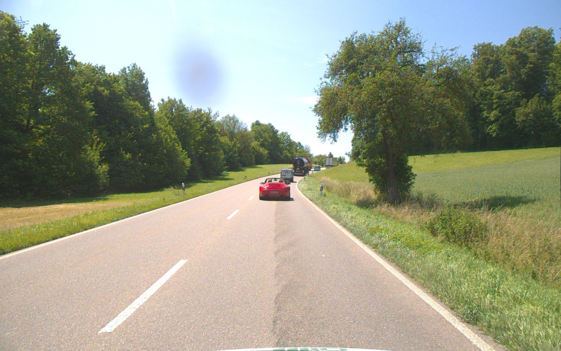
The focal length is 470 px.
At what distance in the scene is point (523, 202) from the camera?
1000 inches

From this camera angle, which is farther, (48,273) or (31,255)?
(31,255)

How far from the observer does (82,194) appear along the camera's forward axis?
185 ft

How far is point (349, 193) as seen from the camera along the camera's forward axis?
35306mm

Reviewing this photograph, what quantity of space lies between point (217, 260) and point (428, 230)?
29.7 ft

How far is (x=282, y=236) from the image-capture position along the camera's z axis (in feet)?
38.3

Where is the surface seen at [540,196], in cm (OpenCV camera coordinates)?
(1452, 126, 2681)

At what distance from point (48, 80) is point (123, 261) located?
51.8 meters

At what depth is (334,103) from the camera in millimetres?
29450

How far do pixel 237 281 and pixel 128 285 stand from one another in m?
1.51

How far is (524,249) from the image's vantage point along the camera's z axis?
422 inches

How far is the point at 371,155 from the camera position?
29.3 meters

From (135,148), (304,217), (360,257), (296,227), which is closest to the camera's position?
(360,257)

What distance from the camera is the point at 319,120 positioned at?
101 ft

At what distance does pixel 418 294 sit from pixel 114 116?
72.6m

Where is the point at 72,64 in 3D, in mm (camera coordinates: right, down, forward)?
(-24067, -11653, 53258)

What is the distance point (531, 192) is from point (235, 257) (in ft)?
83.9

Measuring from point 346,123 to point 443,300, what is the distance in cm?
2609

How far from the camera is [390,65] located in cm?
2476

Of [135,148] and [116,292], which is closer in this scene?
[116,292]

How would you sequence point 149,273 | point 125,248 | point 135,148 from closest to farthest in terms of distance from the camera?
point 149,273 < point 125,248 < point 135,148

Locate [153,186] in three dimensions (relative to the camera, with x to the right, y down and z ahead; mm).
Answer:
(-22328, 2204, 79988)

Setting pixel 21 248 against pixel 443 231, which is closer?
pixel 21 248
